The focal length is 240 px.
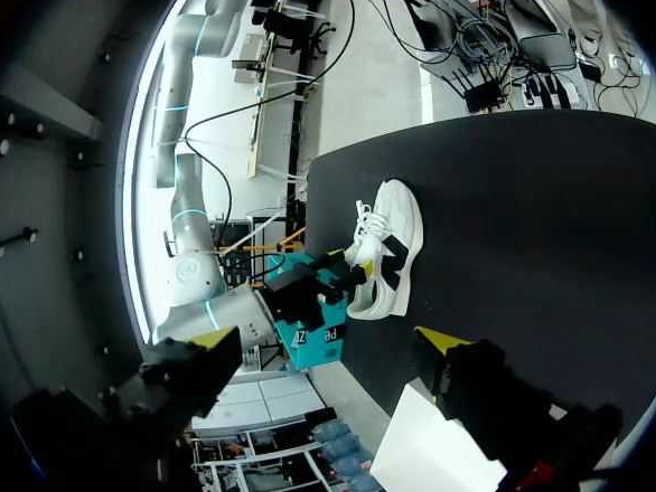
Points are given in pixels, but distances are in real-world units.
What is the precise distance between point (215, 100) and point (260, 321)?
12.122 ft

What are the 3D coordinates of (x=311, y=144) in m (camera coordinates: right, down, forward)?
(-0.216, -1.363, 2.962)

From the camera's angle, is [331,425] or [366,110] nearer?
[366,110]

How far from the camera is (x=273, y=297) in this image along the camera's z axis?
0.338 m

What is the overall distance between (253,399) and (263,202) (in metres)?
2.906

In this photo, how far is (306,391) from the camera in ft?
9.727

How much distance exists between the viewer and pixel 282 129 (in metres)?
3.337

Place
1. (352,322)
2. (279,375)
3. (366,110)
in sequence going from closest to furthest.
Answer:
(352,322) < (366,110) < (279,375)

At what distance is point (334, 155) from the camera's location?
2.446 ft

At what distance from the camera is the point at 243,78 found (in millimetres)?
2764

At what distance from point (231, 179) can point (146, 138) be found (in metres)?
1.542

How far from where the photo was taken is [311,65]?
9.540ft

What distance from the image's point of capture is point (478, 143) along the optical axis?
296 mm

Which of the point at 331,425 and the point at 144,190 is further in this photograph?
the point at 144,190

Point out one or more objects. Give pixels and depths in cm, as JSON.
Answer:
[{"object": "shoe", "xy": [391, 259], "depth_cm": 43.2}]

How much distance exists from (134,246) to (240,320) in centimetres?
351.9

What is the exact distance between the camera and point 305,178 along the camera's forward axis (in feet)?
10.258

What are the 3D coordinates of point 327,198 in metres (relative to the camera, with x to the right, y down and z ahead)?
(-0.002, -0.164, 0.801)
